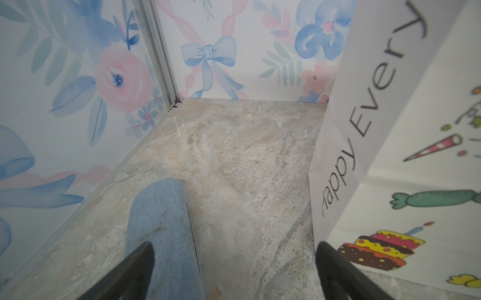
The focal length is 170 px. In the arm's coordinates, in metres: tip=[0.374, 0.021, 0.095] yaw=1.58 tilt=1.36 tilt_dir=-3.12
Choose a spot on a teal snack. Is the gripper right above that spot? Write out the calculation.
Teal snack: at (435, 198)
Going straight down, the gripper lands at: (242, 293)
Error right in the picture ≈ 0.108 m
Error up in the picture ≈ 0.014 m
Picture right, in the arm's axes = (cos(yaw), sin(yaw)) = (cos(1.58), sin(1.58)) = (-0.009, 1.000)
Picture up, in the arm's axes = (-sin(yaw), cos(yaw)) = (-1.000, -0.009)
Move = error right * picture right + error up * picture up = 0.108 * (-0.009, 1.000) + 0.014 * (-1.000, -0.009) = (-0.015, 0.108) m
Goal = tip + move = (0.374, 0.021) + (-0.015, 0.108) = (0.359, 0.129) m
Length of the move = sqrt((-0.015)^2 + 0.108^2) = 0.109 m
Lined up (within 0.02 m)? 0.109 >= 0.02, so no
